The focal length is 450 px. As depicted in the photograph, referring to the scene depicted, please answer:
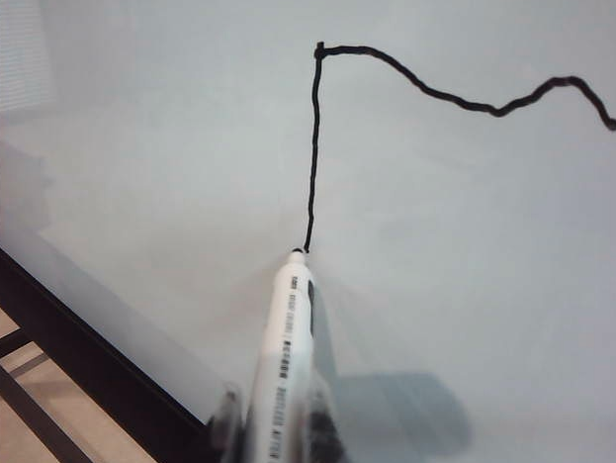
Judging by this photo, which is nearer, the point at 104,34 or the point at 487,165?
the point at 487,165

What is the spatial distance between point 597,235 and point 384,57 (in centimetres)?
7.6

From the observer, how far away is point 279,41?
0.502 ft

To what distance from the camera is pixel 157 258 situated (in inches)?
10.40

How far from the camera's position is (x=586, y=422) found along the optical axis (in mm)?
138

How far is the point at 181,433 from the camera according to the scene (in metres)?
0.312

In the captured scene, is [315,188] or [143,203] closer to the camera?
[315,188]

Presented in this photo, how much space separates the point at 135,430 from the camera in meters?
0.319

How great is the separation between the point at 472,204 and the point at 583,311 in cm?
4.2

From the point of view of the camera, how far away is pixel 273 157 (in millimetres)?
176

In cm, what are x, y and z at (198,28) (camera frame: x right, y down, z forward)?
(-4.2, -7.8, 17.4)

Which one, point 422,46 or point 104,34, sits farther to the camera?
point 104,34

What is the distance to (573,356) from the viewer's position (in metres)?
0.132

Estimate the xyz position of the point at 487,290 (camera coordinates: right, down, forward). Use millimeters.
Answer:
(57, 19, 141)

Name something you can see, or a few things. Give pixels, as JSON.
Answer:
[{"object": "pen", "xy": [285, 359]}]

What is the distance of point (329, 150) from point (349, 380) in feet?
0.343

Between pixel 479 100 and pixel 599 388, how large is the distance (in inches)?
3.58

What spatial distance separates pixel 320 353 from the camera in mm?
206
